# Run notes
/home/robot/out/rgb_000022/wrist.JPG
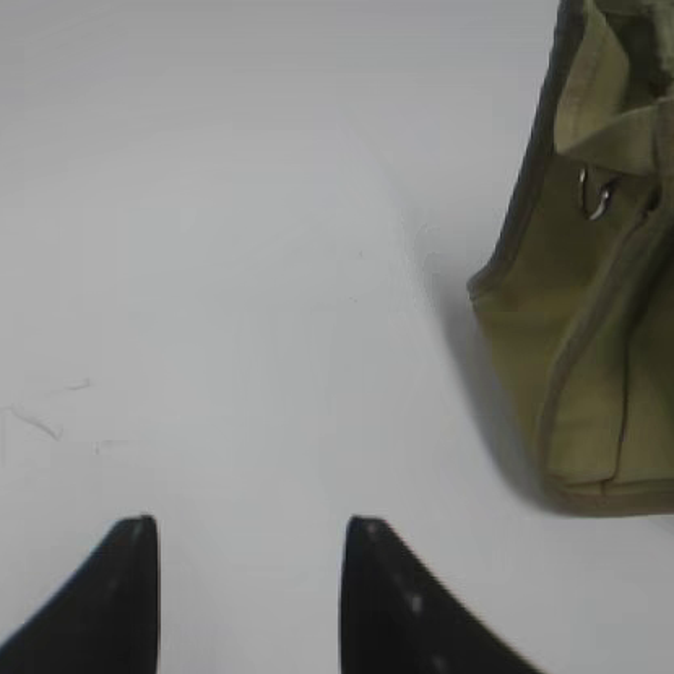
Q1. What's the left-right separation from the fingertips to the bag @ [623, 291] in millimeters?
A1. Right by 155 millimetres

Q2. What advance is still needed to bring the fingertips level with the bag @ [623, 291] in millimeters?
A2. 217 millimetres

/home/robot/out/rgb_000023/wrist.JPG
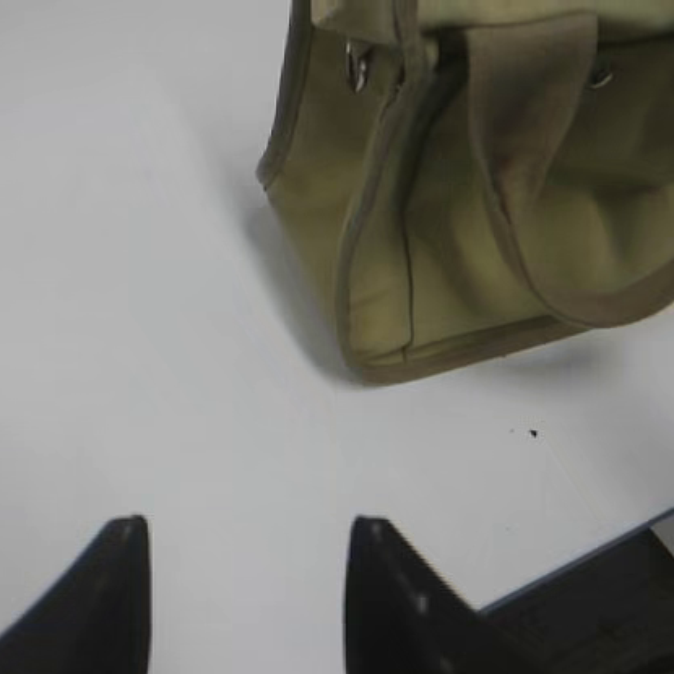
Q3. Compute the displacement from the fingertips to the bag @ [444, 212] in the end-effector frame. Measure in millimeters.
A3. Right by 92 millimetres, up by 10 millimetres, forward by 264 millimetres

